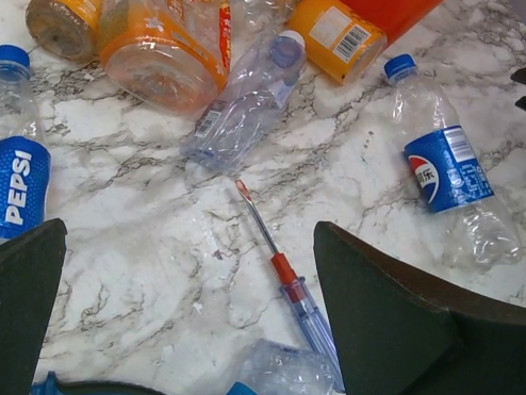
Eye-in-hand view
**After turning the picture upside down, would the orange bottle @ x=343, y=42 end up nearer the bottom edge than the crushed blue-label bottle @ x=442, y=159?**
yes

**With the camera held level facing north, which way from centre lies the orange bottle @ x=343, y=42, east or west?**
east

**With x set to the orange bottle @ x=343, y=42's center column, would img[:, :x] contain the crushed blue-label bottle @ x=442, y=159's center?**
no

